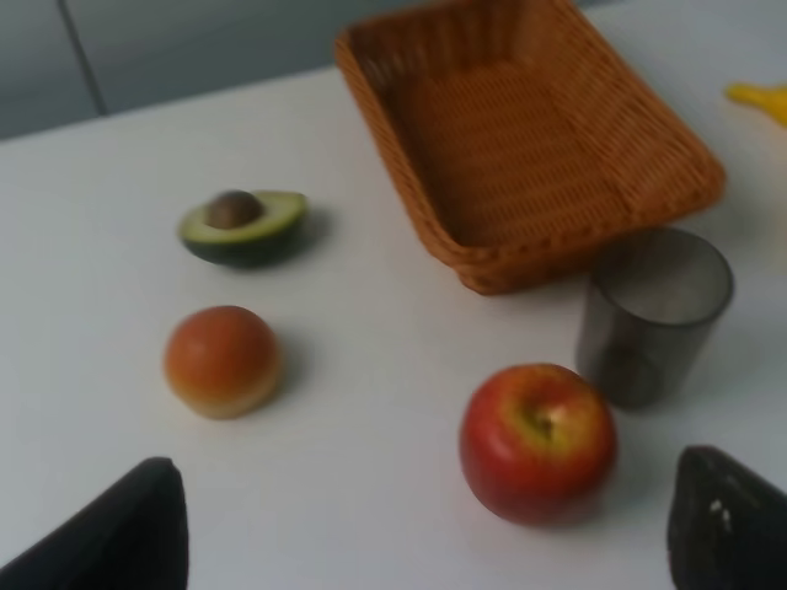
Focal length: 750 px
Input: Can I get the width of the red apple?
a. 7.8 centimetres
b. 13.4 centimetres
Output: a
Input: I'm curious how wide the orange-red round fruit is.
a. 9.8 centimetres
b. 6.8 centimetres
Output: b
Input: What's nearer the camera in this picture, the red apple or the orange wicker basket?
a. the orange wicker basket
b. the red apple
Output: b
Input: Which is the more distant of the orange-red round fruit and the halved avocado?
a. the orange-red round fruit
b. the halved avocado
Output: b
